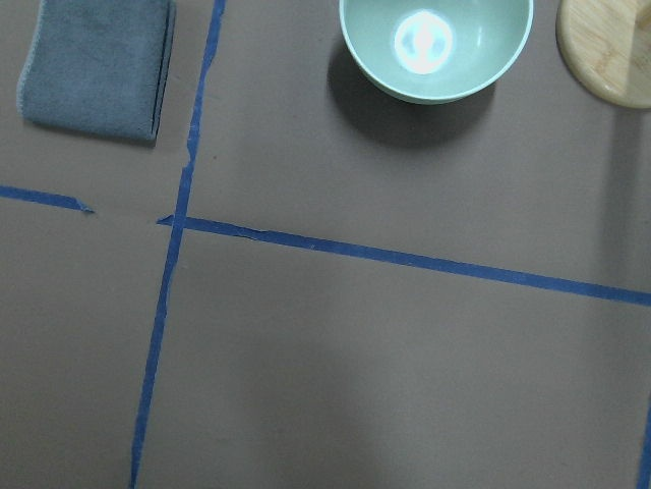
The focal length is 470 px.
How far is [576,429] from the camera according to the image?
0.37 m

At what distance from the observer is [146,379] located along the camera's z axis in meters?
0.39

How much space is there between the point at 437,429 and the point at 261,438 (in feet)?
0.47

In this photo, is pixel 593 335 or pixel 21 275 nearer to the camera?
pixel 593 335

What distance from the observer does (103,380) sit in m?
0.39

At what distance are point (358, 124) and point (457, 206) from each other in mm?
104

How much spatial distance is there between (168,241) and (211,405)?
139 mm

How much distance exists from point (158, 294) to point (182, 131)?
0.14 m

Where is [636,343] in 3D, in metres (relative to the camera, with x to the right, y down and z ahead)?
(0.244, 0.079, 0.369)

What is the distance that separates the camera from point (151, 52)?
0.39m

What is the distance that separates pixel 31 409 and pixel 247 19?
0.37 metres

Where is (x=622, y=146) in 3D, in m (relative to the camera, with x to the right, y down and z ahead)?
(0.235, -0.077, 0.373)

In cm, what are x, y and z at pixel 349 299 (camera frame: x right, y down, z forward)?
(1.8, 4.5, 38.2)

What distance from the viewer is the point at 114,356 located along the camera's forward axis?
390 mm

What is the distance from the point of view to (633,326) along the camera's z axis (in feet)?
1.21

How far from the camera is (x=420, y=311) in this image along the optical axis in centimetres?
37.8

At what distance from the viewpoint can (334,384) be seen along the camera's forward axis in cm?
38.1

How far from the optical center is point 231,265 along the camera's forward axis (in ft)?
1.27

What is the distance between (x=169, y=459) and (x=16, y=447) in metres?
0.13
